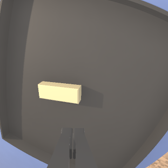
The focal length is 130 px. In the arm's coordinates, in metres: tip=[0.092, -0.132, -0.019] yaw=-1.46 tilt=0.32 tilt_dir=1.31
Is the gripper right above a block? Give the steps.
Block: pixel (60, 92)
Going straight down, the gripper lands at: (88, 102)
Error right in the image ≈ -0.036 m
Error up in the image ≈ 0.018 m
Image right, in the arm's axes = (cos(yaw), sin(yaw)) = (cos(-1.46), sin(-1.46)) = (0.111, -0.994)
Image up, in the arm's axes = (-sin(yaw), cos(yaw)) = (0.994, 0.111)
Move = error right × image right + error up × image up = -0.036 × (0.111, -0.994) + 0.018 × (0.994, 0.111) = (0.014, 0.038) m
Target = tip + move = (0.092, -0.132) + (0.014, 0.038) = (0.106, -0.094) m
Length of the move = √(0.014² + 0.038²) = 0.040 m
Lined up (within 0.02 m)? 0.040 ≥ 0.02, so no
